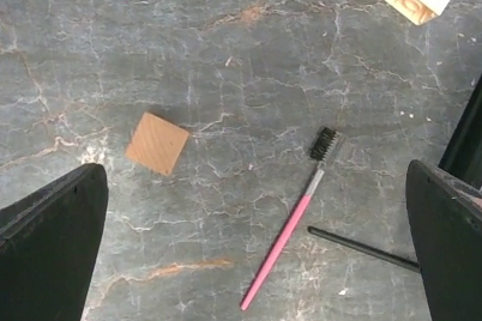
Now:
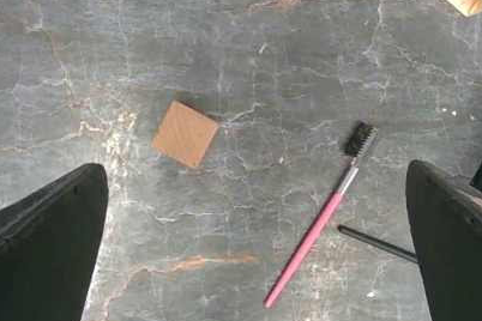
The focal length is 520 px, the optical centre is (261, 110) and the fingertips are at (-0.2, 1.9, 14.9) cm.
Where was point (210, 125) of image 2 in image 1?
[181, 134]
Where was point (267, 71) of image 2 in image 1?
[234, 82]
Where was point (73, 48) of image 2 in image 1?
[47, 67]
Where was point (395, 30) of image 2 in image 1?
[352, 40]
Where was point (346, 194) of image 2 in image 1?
[314, 196]
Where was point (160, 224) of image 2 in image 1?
[135, 233]
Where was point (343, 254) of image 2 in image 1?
[314, 254]
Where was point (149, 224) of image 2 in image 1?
[125, 234]
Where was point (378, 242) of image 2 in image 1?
[347, 241]
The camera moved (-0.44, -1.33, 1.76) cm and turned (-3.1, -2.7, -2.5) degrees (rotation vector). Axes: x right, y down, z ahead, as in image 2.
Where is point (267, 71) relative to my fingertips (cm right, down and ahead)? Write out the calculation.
Same point in image 1: (234, 82)
Lens distortion: small
With the camera's turn undone = (234, 82) rotated by (3.1, 2.7, 2.5) degrees = (260, 53)
Parallax in y = 53 − 71 = -18 px
Pixels from centre = 53 − 110 = -57 px
Depth = (focal length × move down − pixels from centre × move ahead) / parallax = (520 × (-1.33) − (-57) × 1.76) / (-18) = (-691.6 − (-100.32)) / (-18) = -591.28 / (-18) = 32.8 cm
Right of the camera = (x − centre x) × depth / focal length = (267 − 261) × 32.8 / 520 = 0.4 cm
Down from the camera = (y − centre y) × depth / focal length = (71 − 110) × 32.8 / 520 = -2.5 cm
Offset = (right, down, depth) − fingertips = (0.4, -2.5, 32.8) − (-0.2, 1.9, 14.9) = (0.6, -4.4, 17.9) cm
Is that point where the fingertips would close? no
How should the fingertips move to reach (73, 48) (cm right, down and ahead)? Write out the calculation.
Same point in image 1: (47, 67)
Lens distortion: small
With the camera's turn undone = (47, 67) rotated by (3.1, 2.7, 2.5) degrees = (77, 31)
Parallax in y = 31 − 48 = -17 px
Pixels from centre = 31 − 110 = -79 px
Depth = (focal length × move down − pixels from centre × move ahead) / parallax = (520 × (-1.33) − (-79) × 1.76) / (-17) = (-691.6 − (-139.04)) / (-17) = -552.56 / (-17) = 32.5 cm
Right of the camera = (x − centre x) × depth / focal length = (73 − 261) × 32.5 / 520 = -11.8 cm
Down from the camera = (y − centre y) × depth / focal length = (48 − 110) × 32.5 / 520 = -3.9 cm
Offset = (right, down, depth) − fingertips = (-11.8, -3.9, 32.5) − (-0.2, 1.9, 14.9) = (-11.6, -5.8, 17.6) cm
Is that point where the fingertips would close? no
